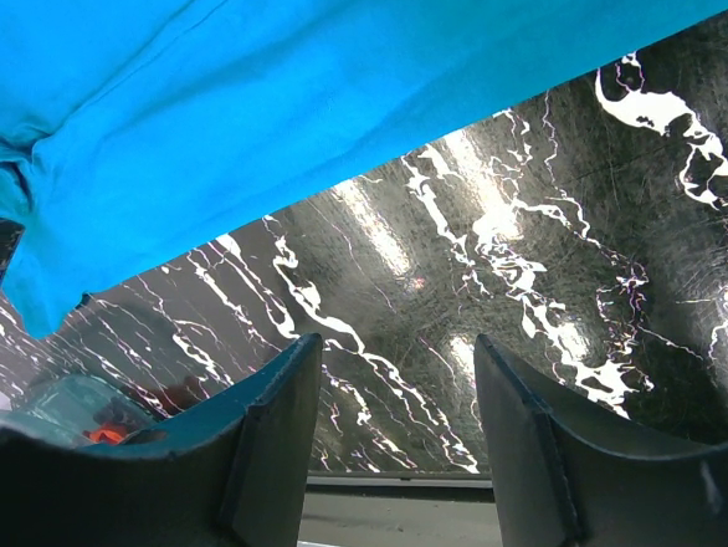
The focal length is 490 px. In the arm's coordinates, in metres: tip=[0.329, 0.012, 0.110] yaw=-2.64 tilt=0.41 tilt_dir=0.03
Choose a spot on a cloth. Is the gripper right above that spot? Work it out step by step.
Cloth: at (183, 107)
Going straight down, the gripper lands at: (478, 189)
Error right in the picture ≈ -0.149 m
Error up in the picture ≈ 0.024 m
Picture right, in the arm's axes = (cos(yaw), sin(yaw)) = (cos(-2.64), sin(-2.64)) = (-0.877, -0.481)
Picture up, in the arm's axes = (-sin(yaw), cos(yaw)) = (0.481, -0.877)
Move = error right × picture right + error up × picture up = -0.149 × (-0.877, -0.481) + 0.024 × (0.481, -0.877) = (0.142, 0.051) m
Goal = tip + move = (0.329, 0.012) + (0.142, 0.051) = (0.471, 0.063) m
Distance to move = √(0.142² + 0.051²) = 0.151 m
Lined up (within 0.02 m)? 0.151 ≥ 0.02, so no
